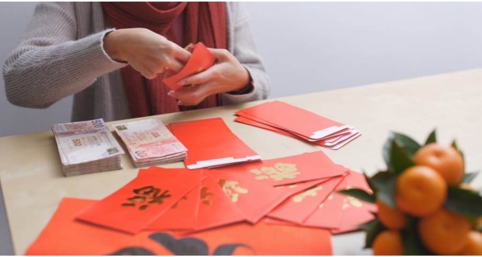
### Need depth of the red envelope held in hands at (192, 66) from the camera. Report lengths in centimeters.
108.0

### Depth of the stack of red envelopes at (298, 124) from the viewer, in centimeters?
107.4

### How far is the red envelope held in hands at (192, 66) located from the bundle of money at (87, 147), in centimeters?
20.6

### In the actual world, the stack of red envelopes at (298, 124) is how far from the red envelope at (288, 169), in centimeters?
15.1

